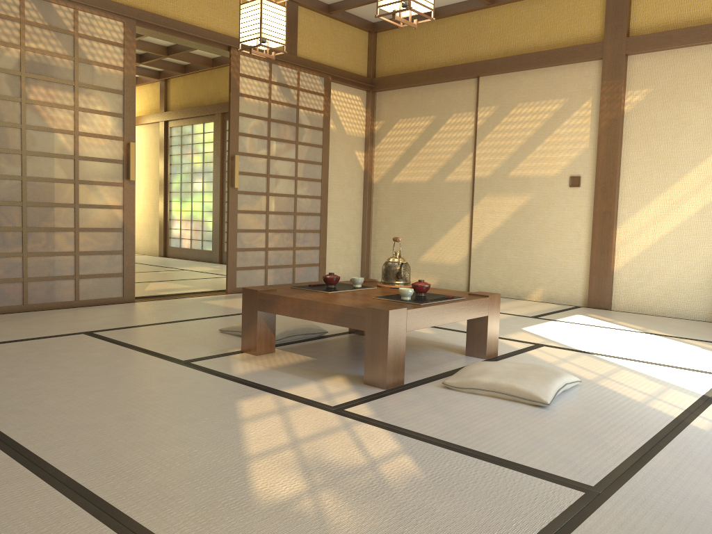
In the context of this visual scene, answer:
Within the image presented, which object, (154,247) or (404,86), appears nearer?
(404,86)

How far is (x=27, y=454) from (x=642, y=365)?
2919 millimetres

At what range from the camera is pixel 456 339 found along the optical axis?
387 centimetres

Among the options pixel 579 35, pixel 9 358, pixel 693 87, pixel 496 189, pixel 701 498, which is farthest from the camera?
pixel 496 189

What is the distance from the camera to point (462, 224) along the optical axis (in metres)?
6.54

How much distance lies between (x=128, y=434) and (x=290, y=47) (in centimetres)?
500

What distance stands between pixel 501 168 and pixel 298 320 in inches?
126

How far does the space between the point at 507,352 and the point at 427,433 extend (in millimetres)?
1532

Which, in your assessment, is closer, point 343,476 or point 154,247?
point 343,476

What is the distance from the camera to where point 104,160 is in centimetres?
479

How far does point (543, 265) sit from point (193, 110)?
6.06m

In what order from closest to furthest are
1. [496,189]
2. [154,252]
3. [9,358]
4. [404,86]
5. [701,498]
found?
[701,498] < [9,358] < [496,189] < [404,86] < [154,252]

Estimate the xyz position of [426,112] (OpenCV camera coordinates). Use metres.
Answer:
(0.78, -1.70, 6.79)

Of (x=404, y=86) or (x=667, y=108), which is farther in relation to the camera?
(x=404, y=86)

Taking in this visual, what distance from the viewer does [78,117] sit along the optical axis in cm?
461

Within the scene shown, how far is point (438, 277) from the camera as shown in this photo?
6.77 metres

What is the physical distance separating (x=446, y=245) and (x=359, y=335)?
3.01 metres

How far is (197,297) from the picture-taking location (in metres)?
5.40

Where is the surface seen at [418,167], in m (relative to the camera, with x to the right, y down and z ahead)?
(0.70, -1.11, 6.88)

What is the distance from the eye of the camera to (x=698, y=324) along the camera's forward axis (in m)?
4.81

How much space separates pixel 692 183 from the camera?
16.6 ft

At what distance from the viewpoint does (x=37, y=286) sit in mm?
4489

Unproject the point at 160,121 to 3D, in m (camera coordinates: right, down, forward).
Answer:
(-3.21, -2.39, 10.10)
